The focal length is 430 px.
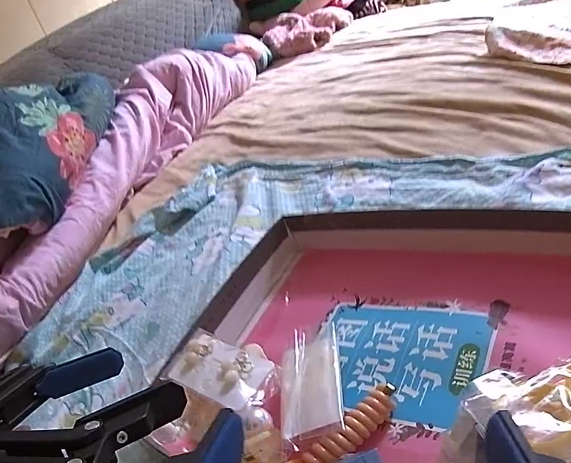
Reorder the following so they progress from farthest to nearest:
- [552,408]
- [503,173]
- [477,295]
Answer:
[503,173], [477,295], [552,408]

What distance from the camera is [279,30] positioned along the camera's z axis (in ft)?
5.168

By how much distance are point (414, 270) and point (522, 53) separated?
511 mm

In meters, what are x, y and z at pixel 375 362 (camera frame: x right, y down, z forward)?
(0.055, 0.081, 0.250)

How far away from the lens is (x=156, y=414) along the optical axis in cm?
16.7

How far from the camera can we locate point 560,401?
0.129 metres

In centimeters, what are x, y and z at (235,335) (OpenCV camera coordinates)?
(-4.2, 8.3, 33.5)

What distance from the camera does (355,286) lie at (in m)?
0.319

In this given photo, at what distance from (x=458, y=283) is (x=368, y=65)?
771mm

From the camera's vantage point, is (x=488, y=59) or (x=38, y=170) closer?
(x=38, y=170)

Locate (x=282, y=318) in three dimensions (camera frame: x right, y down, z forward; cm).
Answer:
(-0.3, 6.8, 32.9)

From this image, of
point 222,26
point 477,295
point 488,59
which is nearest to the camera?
point 477,295

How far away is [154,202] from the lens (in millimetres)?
787

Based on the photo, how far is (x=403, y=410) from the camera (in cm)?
21.4

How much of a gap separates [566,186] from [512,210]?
9.4cm

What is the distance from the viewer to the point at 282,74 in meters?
1.259

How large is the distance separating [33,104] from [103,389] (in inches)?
21.64

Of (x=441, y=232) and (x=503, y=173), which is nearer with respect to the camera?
(x=441, y=232)

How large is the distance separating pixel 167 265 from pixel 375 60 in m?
0.702

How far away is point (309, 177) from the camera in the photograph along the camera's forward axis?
0.538 m

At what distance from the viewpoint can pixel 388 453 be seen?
0.196 metres

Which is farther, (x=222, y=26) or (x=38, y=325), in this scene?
(x=222, y=26)

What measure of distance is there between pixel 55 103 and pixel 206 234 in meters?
0.440
